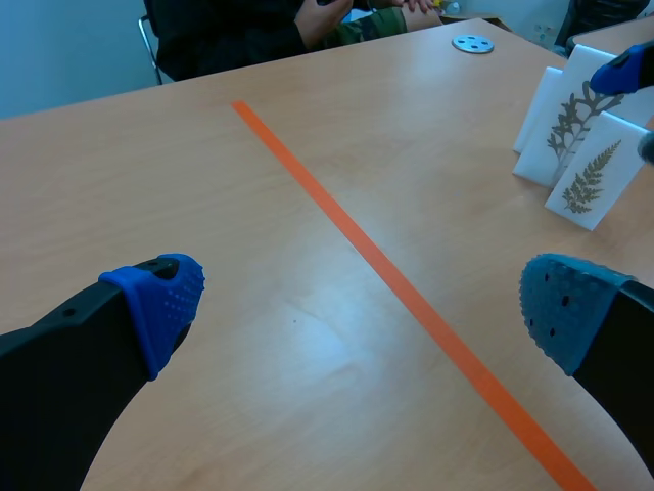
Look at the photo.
Would the small white fern card @ (607, 161) go between two walls 3.5 centimeters apart? Answer yes or no. Answer: No
Quick question, how long is the small white fern card @ (607, 161)? Answer: Around 10.6 centimeters
